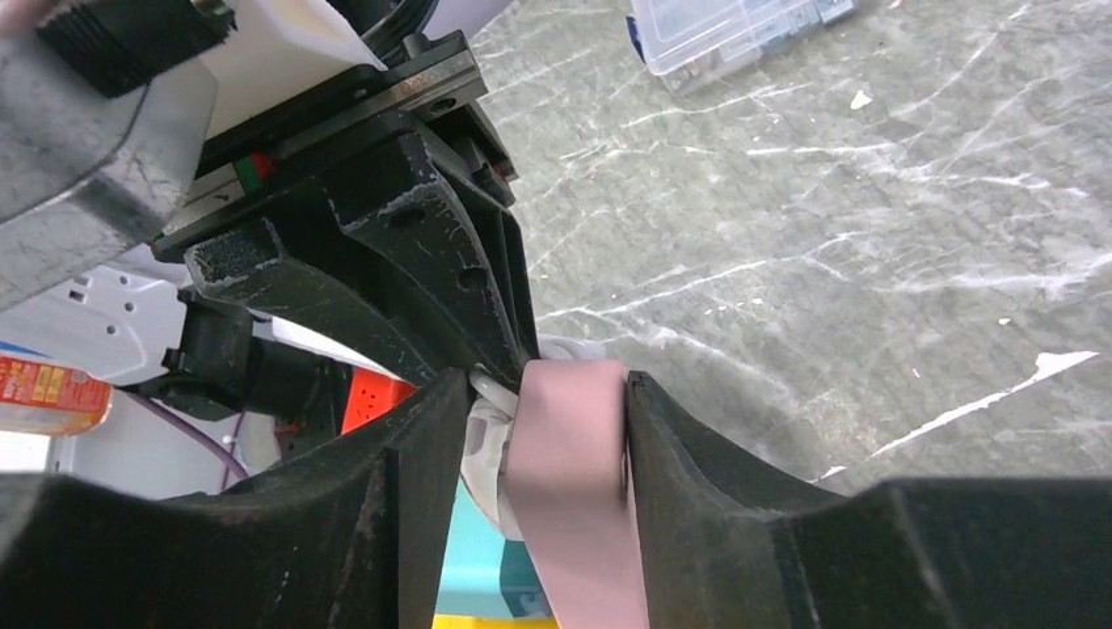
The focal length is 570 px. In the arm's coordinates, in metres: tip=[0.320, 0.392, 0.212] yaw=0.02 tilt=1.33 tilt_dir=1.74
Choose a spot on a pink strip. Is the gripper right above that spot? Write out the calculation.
Pink strip: at (569, 490)
Spot straight below the gripper: (544, 383)
Gap right in the image ≈ 0.011 m
Gap up in the image ≈ -0.028 m
Image right, in the arm's axes = (cos(yaw), sin(yaw)) = (cos(0.02), sin(0.02)) = (1.000, 0.020)
Image up, in the arm's axes = (-sin(yaw), cos(yaw)) = (-0.020, 1.000)
Move = gap right × image right + gap up × image up = 0.011 × (1.000, 0.020) + (-0.028) × (-0.020, 1.000) = (0.012, -0.028) m
Goal = tip + move = (0.320, 0.392) + (0.012, -0.028) = (0.332, 0.364) m
Length of the move = √(0.012² + (-0.028)²) = 0.030 m
Lined up (within 0.02 m)? 0.030 ≥ 0.02, so no
